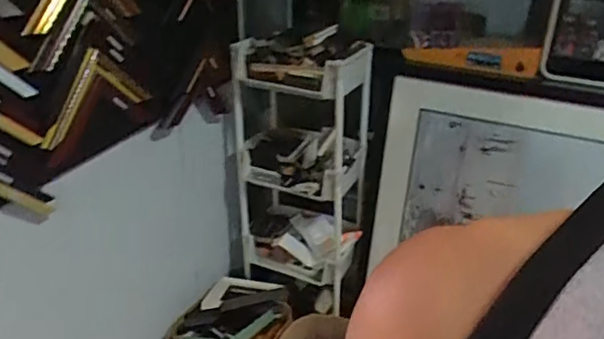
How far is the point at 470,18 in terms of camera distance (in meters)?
1.526

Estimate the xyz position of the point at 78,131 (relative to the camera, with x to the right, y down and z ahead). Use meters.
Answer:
(-0.421, -0.072, 1.042)

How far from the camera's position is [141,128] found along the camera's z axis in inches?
49.28

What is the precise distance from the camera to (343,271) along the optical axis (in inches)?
64.95

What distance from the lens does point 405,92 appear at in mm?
1522

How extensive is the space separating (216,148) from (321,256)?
1.458ft

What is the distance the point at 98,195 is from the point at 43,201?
13.50 inches

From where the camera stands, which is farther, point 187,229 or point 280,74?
point 187,229

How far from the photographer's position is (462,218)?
147.6 cm

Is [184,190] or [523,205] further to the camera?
[184,190]

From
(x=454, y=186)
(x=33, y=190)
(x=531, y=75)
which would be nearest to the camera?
(x=33, y=190)

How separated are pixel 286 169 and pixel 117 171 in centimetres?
45.0

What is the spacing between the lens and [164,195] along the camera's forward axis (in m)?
1.575

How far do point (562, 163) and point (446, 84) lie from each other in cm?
35.6

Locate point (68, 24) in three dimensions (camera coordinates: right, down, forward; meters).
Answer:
(-0.383, -0.239, 0.911)

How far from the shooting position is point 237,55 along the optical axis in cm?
145.3

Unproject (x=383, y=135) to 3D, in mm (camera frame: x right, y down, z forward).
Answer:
(245, -102, 1669)

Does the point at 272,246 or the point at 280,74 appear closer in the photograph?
the point at 280,74

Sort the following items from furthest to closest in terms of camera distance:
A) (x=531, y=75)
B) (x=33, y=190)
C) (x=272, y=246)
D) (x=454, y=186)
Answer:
(x=272, y=246), (x=454, y=186), (x=531, y=75), (x=33, y=190)

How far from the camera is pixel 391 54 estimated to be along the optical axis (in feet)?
5.085

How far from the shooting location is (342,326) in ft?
5.178

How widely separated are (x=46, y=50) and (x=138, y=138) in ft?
1.344

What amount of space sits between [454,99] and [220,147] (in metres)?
0.673
